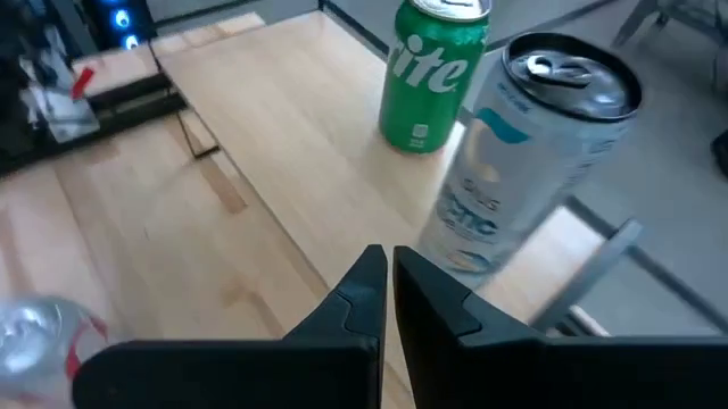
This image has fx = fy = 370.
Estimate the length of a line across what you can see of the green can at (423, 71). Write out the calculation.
Physical span ≈ 5.8 cm
Edge pixels: (388, 65), (470, 80)
Span in pixels = √((470 − 388)² + (80 − 65)²) = 83 px
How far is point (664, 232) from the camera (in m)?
1.51
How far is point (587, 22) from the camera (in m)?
2.43
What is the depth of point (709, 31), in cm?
205.1
